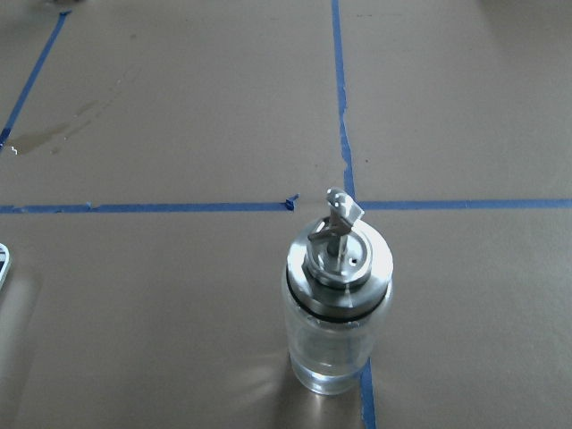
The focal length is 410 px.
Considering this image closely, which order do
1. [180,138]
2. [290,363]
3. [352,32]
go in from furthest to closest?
1. [352,32]
2. [180,138]
3. [290,363]

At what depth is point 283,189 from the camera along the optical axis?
1.402 ft

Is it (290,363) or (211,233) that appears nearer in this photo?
(290,363)

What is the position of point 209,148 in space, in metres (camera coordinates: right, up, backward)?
(-0.086, 0.072, -0.461)

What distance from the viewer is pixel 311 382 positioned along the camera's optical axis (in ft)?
0.977

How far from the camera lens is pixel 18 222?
16.30 inches

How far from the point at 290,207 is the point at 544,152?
284mm

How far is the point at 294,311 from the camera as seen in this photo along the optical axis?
0.696ft

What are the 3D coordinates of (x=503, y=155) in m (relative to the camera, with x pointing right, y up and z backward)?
(0.233, 0.063, -0.445)

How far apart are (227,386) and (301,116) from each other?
303 millimetres

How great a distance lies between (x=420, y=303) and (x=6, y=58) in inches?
23.97

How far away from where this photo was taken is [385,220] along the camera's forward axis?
40.4 cm

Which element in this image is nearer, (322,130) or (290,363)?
(290,363)

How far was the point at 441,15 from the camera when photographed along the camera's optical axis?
1.919 ft

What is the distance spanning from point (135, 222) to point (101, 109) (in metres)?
0.178

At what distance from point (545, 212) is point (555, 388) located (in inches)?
6.61

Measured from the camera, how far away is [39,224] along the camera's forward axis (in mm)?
411

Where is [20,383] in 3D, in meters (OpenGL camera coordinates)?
(-0.214, -0.137, -0.329)

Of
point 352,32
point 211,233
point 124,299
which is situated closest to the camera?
point 124,299

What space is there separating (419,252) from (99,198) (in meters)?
0.324

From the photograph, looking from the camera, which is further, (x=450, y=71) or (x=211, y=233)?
(x=450, y=71)

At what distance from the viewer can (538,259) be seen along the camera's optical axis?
377mm

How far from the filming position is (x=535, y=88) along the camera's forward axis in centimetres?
50.0
